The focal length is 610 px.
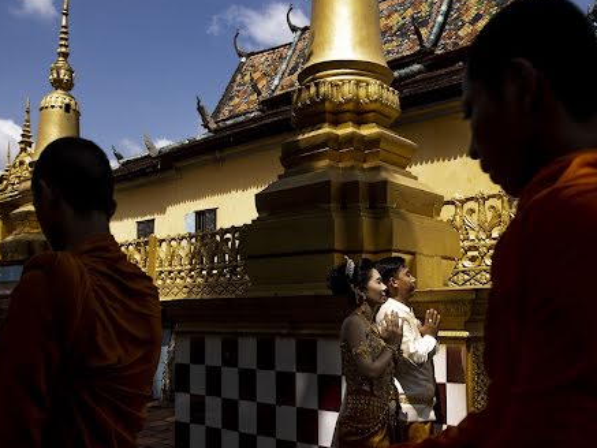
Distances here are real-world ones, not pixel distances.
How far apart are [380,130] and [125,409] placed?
3.60 m

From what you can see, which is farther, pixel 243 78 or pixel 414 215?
pixel 243 78

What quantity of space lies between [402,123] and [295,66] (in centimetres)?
601

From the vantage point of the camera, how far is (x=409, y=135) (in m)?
11.2

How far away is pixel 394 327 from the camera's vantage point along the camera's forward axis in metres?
3.31

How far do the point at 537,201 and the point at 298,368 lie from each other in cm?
371

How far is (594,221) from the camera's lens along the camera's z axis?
0.83m

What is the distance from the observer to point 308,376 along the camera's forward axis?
4.38 m

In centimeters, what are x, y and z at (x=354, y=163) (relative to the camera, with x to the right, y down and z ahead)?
(45, -47, 485)

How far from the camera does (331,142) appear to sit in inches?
193

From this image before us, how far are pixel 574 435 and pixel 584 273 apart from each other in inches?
8.6

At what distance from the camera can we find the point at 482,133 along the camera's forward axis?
110 cm

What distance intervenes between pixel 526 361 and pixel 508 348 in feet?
0.34

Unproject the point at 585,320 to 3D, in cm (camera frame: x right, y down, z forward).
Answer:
(39, 13, 78)

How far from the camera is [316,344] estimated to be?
4.38m

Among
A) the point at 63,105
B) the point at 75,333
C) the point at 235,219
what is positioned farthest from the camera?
the point at 235,219

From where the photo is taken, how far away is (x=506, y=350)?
967 mm

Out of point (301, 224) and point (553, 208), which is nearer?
point (553, 208)

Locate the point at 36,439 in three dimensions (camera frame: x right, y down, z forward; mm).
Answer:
(-658, 546, 1576)

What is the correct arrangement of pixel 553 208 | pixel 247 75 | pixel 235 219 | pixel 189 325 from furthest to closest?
1. pixel 247 75
2. pixel 235 219
3. pixel 189 325
4. pixel 553 208

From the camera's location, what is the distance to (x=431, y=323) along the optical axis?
137 inches

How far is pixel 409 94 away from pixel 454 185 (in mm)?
1717

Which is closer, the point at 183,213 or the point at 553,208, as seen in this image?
the point at 553,208
